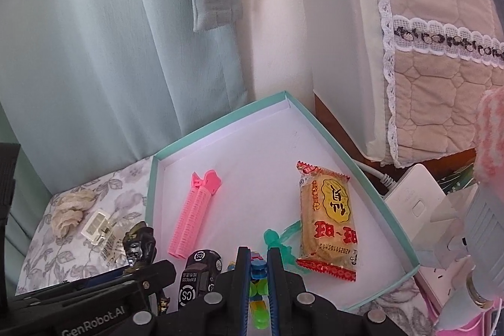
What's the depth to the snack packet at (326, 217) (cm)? I'd say 17.1 centimetres.
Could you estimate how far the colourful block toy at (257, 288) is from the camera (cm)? That's 12.0 centimetres.
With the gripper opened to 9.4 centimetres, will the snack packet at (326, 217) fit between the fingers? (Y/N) Y
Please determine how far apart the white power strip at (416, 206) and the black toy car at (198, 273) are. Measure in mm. I get 230 millimetres.
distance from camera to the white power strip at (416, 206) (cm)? The depth is 20.4 centimetres.
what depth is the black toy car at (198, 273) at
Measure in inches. Approximately 7.3 inches.
